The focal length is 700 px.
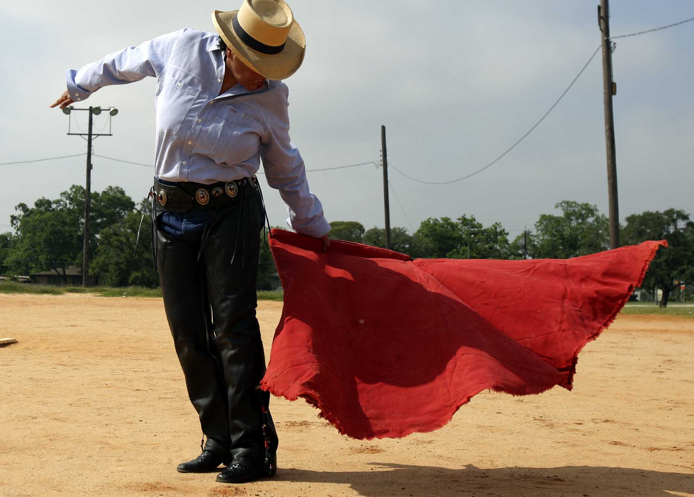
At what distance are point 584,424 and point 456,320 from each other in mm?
2279

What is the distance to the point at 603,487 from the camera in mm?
3241

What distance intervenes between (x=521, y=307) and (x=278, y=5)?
1.88 meters

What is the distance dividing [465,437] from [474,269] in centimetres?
136

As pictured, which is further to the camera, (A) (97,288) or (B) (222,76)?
(A) (97,288)

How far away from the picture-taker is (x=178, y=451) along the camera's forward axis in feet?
12.3

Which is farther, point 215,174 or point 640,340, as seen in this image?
point 640,340

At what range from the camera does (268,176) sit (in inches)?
140

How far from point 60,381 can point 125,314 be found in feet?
30.6

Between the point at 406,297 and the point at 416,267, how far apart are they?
0.34 m

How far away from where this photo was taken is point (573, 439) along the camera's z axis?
178 inches

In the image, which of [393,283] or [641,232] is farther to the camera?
[641,232]

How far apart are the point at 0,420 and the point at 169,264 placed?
1893 mm

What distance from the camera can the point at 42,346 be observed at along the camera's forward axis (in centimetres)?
866

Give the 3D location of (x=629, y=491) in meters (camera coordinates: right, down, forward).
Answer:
(1.26, 1.09, 3.14)

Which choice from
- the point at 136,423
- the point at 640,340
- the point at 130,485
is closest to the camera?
the point at 130,485

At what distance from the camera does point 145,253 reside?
56.2 m

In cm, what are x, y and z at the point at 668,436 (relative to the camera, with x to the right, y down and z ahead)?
(213, 124, 465)

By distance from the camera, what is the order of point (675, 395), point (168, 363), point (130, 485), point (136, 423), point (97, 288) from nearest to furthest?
point (130, 485) → point (136, 423) → point (675, 395) → point (168, 363) → point (97, 288)

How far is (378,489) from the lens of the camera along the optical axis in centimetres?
311

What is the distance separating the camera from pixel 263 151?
344 centimetres

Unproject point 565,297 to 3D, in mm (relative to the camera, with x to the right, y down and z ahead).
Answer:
(1073, 241, 3437)

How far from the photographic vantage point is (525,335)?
10.9 ft
